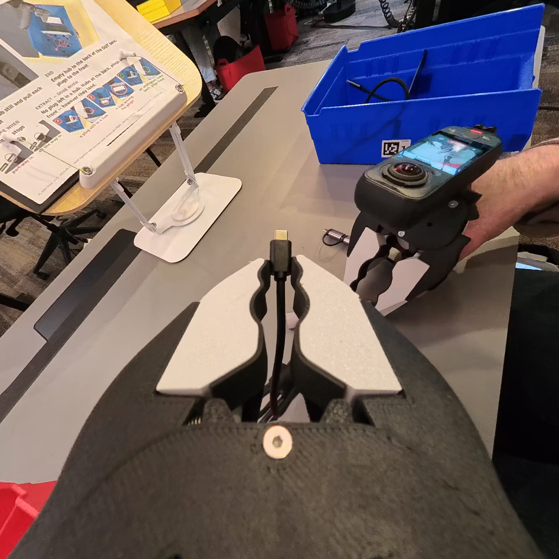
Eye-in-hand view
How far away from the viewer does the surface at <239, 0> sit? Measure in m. 1.928 metres.
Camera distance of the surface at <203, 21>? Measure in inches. 71.9 inches.
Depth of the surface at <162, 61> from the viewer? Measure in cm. 37.3 centimetres.
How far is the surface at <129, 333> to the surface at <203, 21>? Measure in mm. 2571 millimetres.
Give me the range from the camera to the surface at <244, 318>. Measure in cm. 8.5 centimetres.
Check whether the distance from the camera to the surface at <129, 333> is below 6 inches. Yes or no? No.
